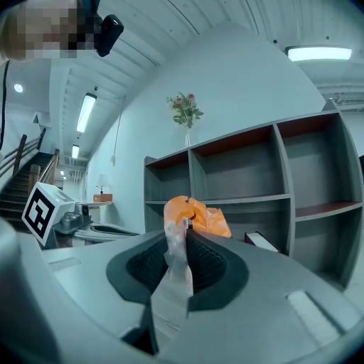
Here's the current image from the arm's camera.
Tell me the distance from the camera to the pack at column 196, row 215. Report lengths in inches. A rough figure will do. Roughly 4 in.
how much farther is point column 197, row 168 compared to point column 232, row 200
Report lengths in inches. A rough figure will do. Roughly 6 in.
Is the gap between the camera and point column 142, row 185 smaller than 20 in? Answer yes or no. No.
